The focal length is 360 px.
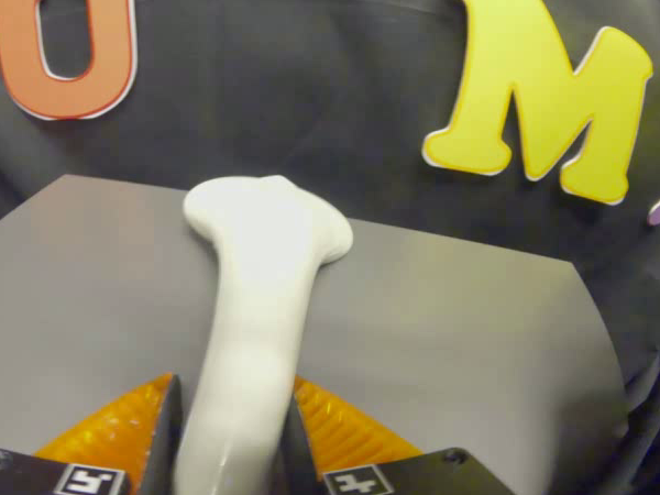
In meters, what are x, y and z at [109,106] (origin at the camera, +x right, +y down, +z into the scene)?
(-0.252, -0.199, 0.331)

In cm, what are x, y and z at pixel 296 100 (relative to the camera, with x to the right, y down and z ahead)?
(-2.8, -18.1, 35.2)

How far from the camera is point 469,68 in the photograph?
31.3cm

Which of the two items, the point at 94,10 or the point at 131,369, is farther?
the point at 94,10

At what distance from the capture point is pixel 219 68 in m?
0.319

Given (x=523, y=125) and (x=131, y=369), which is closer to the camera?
(x=131, y=369)

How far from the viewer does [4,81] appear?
27.1 centimetres

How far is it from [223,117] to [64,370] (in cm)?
33.9

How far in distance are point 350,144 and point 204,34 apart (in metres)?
0.214

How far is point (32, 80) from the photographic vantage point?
28.2 cm

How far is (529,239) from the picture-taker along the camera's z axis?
1.579 ft

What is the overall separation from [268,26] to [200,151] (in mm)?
187

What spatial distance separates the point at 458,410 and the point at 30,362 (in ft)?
0.625

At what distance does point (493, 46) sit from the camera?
29.0cm

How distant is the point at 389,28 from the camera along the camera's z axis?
29.8cm

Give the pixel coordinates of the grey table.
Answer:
(48, 301)

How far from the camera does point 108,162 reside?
0.385 meters

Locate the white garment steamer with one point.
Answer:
(253, 322)
